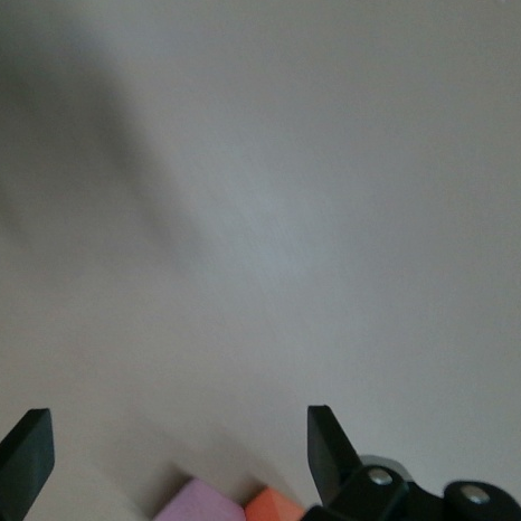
how much do i slide the jaws over and up or down so they're lined up on the purple block at pixel (198, 501)
Report lengths in centimeters. Answer in a sentence.
The end effector points straight at the purple block at pixel (198, 501) after shifting 0.3 cm right and 18.0 cm down.
Sideways distance, fingertips to the orange block at pixel (270, 498) (centimeters)? Answer in a sentence.
To be in line with the orange block at pixel (270, 498), the fingertips should slide 6.5 cm right.
How much does the wrist need to advance for the fingertips to be even with the orange block at pixel (270, 498) (centimeters)? Answer in a sentence.
Ignoring sideways offset, the orange block at pixel (270, 498) is ahead of the fingertips along the approach axis by 19.2 cm.
Using the camera on my hand, how far up or down is the orange block at pixel (270, 498) from where I point (centimeters)? Answer in a sentence.
In the wrist camera image, the vertical offset of the orange block at pixel (270, 498) from the gripper's pointing line is 17.7 cm down.
How far in the gripper's pointing direction does the purple block at pixel (198, 501) lie beyond the fingertips (centimeters)? Answer in a sentence.
Depth-wise, along the approach, the purple block at pixel (198, 501) lies in front of the fingers by 19.3 cm.
